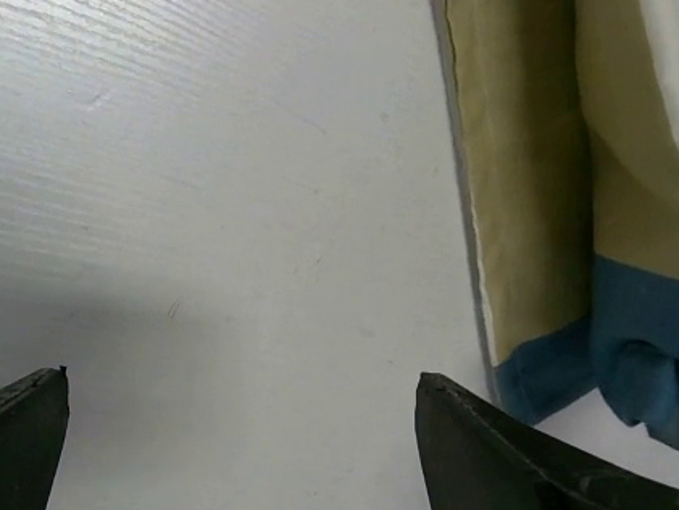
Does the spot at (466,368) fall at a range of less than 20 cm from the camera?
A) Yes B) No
B) No
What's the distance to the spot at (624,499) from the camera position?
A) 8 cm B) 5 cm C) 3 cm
A) 8 cm
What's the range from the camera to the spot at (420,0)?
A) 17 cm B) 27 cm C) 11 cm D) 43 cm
B) 27 cm
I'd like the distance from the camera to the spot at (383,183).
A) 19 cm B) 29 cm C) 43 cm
B) 29 cm
